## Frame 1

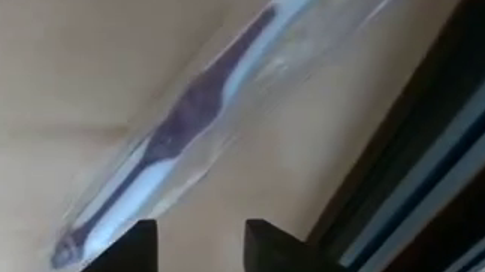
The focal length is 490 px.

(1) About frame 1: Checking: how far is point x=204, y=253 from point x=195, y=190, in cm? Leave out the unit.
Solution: 6.2
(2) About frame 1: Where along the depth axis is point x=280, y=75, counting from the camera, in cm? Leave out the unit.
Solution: 15.6
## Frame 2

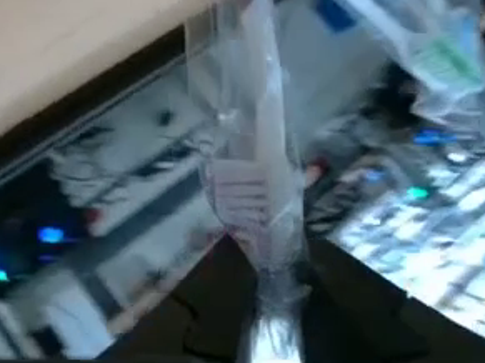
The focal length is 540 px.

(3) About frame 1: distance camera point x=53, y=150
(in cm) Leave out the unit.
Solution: 15.9
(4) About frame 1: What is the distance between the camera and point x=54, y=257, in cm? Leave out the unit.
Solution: 22.2
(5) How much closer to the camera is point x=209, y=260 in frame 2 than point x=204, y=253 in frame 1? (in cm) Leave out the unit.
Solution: 16.0
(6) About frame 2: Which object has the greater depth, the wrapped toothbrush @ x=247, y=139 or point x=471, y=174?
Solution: point x=471, y=174
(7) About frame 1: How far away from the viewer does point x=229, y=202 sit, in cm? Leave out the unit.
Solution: 21.3
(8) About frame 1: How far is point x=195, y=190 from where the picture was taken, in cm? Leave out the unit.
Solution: 19.9
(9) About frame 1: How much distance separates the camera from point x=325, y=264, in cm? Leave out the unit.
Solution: 8.3
